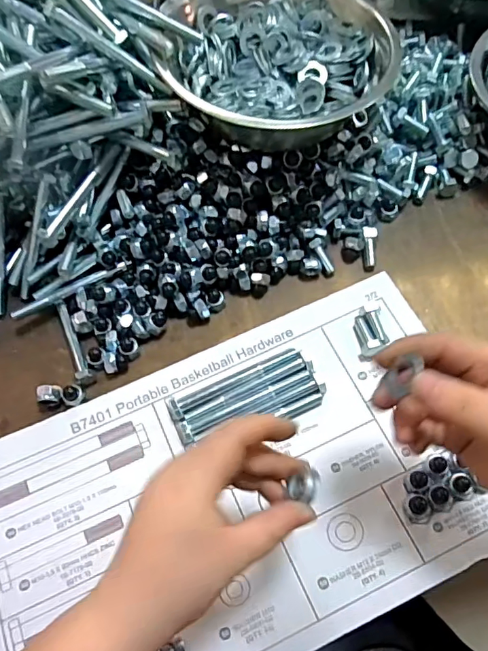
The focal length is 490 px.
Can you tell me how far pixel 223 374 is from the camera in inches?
15.27

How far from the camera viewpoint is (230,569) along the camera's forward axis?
0.724 ft

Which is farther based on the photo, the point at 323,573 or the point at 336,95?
the point at 336,95

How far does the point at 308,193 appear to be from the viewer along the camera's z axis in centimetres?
42.1

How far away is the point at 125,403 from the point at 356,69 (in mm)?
328

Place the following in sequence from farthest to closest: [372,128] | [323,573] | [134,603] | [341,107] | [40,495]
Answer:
[372,128] > [341,107] > [40,495] > [323,573] > [134,603]

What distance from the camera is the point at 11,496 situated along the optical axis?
0.357 meters

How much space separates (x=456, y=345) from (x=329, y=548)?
0.168m

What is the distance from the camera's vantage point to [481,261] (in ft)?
1.377

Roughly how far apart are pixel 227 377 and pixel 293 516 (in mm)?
158

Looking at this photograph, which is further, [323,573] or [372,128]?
[372,128]

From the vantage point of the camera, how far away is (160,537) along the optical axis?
0.218 metres

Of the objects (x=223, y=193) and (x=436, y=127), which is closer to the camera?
(x=223, y=193)

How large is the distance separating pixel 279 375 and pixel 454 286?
170 mm

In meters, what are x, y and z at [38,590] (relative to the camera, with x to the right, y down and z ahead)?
(-0.137, 0.177, 0.322)

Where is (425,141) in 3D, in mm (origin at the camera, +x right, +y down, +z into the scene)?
(166, -167, 458)

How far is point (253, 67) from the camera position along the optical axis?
41.6 centimetres

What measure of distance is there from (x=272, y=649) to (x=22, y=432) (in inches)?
9.31

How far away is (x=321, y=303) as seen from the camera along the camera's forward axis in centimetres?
40.9

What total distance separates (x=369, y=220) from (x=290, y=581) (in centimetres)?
29.8

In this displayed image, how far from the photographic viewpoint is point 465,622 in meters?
0.457

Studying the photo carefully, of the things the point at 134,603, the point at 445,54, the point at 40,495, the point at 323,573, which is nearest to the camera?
the point at 134,603

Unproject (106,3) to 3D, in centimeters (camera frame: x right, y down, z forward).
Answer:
(-10.4, -24.2, 39.9)
